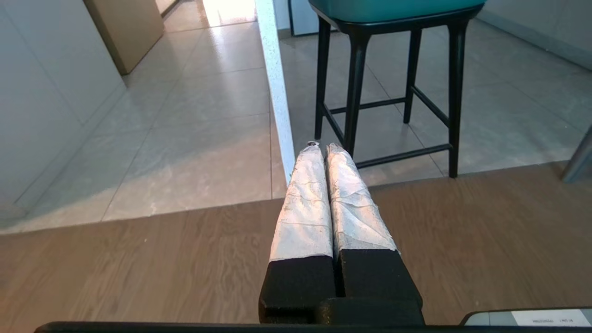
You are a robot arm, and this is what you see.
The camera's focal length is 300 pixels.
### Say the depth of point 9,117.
1.145 metres

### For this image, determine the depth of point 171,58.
2.354 metres

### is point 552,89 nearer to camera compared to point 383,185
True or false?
false

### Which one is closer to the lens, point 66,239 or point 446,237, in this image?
point 446,237

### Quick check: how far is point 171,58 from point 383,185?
2.058 metres

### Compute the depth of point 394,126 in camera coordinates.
1.343 metres

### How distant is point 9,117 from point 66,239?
0.559 metres

